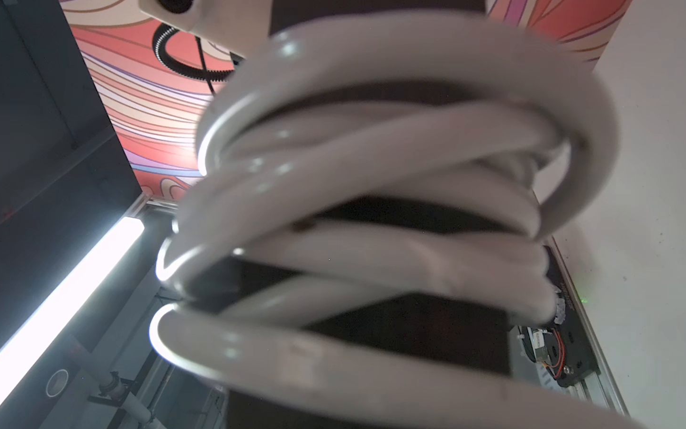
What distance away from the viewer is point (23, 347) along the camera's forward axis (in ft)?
1.917

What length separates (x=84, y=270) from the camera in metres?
0.694

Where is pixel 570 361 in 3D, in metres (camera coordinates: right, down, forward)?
(0.307, 0.184, 0.403)

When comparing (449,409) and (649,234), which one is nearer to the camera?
(449,409)

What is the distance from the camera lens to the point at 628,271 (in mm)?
353

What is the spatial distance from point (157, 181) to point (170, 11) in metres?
0.768

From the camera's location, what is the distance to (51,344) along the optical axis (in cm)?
61.5

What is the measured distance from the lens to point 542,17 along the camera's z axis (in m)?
0.509

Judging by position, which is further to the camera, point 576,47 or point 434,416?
point 576,47

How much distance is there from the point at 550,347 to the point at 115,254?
87.7 centimetres

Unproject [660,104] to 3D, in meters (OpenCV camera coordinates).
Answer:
(0.365, -0.117, 0.352)

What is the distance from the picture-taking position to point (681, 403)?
0.270 m

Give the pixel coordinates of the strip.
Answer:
[374,390]

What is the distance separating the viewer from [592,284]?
1.329ft

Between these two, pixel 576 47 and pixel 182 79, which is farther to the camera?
pixel 182 79

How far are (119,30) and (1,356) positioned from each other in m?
0.581

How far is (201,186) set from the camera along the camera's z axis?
0.213ft

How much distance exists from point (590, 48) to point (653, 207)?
313 mm
